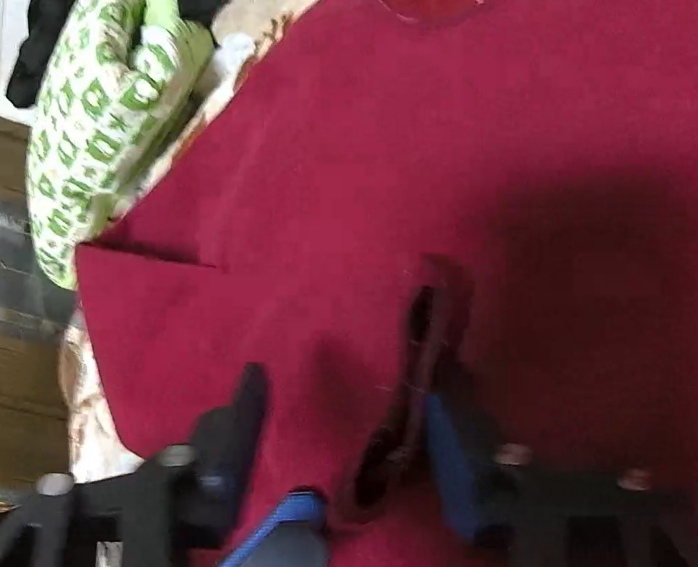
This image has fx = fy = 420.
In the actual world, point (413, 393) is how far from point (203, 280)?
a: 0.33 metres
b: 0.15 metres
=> b
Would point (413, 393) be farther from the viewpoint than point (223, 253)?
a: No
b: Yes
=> a
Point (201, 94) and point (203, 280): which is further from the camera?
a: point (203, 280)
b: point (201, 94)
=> b
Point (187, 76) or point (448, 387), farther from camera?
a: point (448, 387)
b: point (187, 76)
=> b
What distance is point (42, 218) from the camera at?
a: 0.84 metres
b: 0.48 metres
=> b
